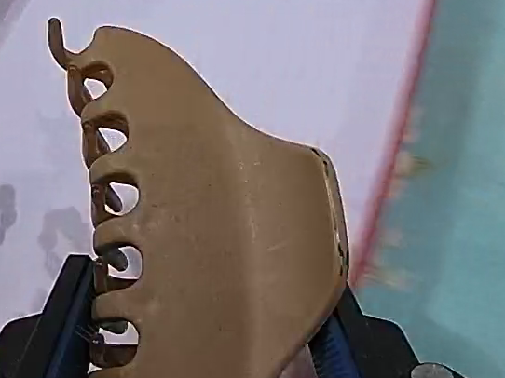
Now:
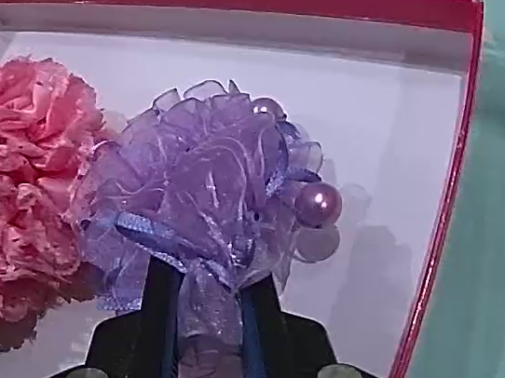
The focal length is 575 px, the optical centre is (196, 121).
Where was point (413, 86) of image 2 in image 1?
out of view
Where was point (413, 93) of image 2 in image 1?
out of view
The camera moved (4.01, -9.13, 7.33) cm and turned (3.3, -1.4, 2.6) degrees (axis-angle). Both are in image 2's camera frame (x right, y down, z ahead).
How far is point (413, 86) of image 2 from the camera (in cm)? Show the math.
In image 1: out of view, so can't triangulate
Depth by eye ~ 16.1 cm
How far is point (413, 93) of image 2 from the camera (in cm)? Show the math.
In image 1: out of view, so can't triangulate
Depth by eye ~ 16.0 cm
